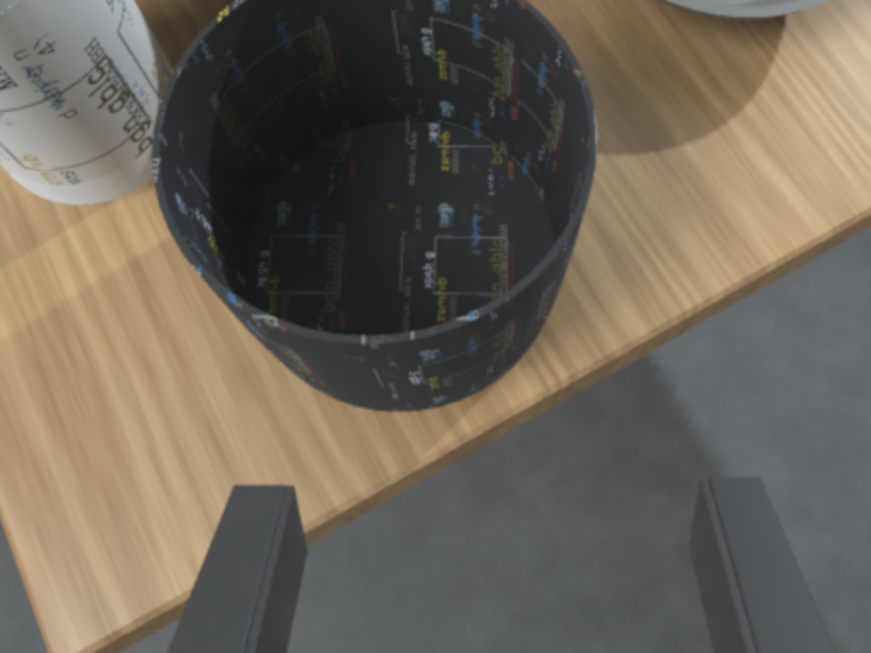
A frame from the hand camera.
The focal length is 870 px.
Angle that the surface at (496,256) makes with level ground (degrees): 0°
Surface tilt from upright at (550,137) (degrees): 1°
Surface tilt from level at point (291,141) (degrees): 87°
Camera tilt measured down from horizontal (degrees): 72°
